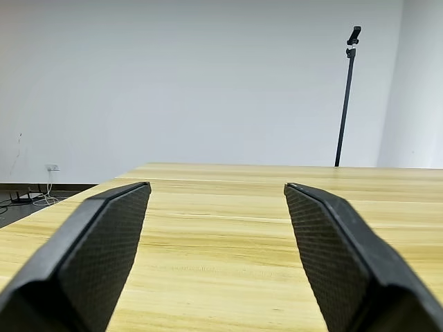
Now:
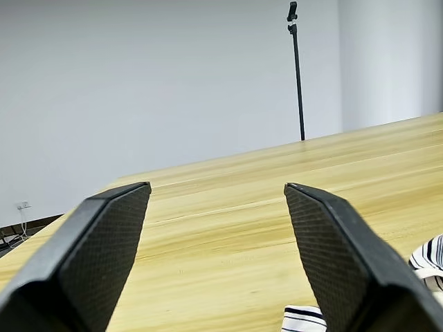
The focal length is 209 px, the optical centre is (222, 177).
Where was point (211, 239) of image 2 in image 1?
[235, 245]
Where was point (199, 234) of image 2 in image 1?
[223, 236]
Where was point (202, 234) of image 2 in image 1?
[226, 237]
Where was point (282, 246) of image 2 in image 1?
hidden
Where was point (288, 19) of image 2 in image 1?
[349, 43]
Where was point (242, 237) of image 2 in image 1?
[267, 251]
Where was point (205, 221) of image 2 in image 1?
[230, 225]
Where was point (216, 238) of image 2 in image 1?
[240, 245]
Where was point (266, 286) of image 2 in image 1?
[289, 307]
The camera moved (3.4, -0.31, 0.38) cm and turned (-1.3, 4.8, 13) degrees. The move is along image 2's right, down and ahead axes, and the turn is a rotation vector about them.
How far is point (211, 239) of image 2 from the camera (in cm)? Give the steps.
In image 1: (235, 245)
Lens distortion: small
Corrected for the turn = (235, 245) rotated by (1.3, -4.8, -13) degrees = (232, 237)
Disparity in x = 232 - 211 = 21 px
Pixels from centre = 232 - 222 = 10 px
Depth = (focal length * move right - pixels from centre * move ahead) / disparity = (209 * 3.4 - 10 * 0.38) / 21 = (710.6 - 3.8) / 21 = 706.8 / 21 = 33.7 cm
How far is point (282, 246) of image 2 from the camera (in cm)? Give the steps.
In image 1: hidden, so can't triangulate
Depth by eye ≈ 29.3 cm
